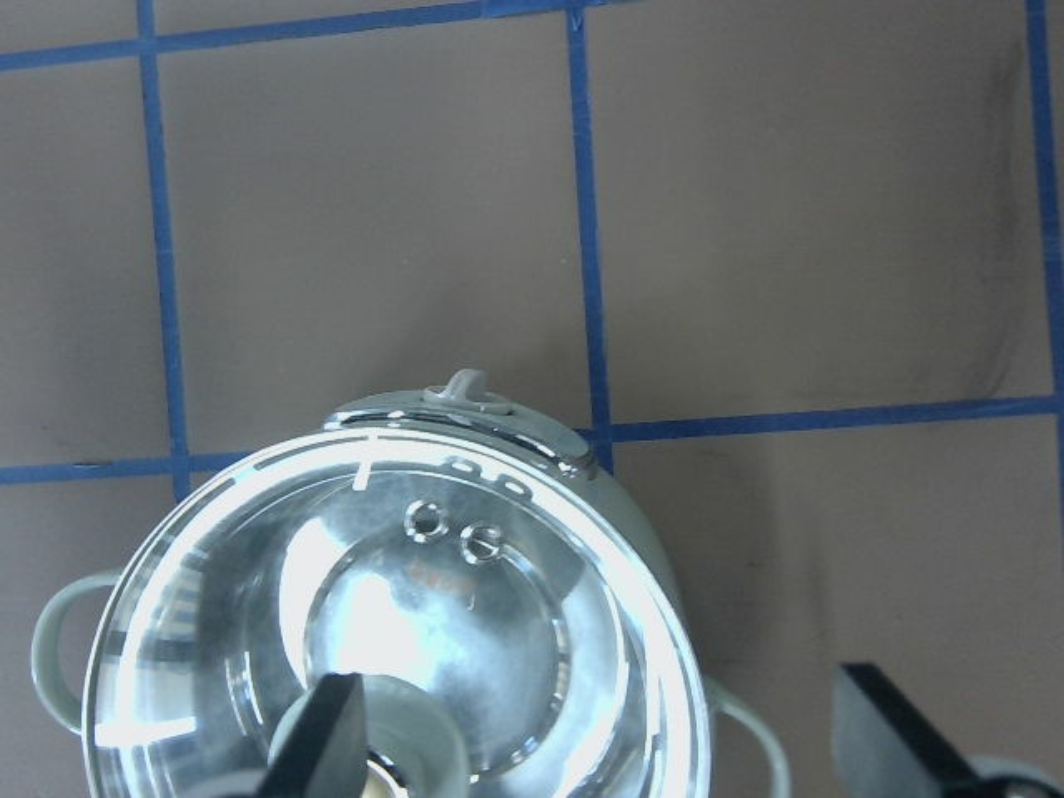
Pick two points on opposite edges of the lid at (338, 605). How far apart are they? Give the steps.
True size ≈ 21.6 cm
Endpoints: (108, 605), (669, 605)
Size in pixels = 669 - 108 = 561 px
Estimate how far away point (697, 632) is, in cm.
41.9
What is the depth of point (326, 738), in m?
0.121
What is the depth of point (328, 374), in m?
0.430
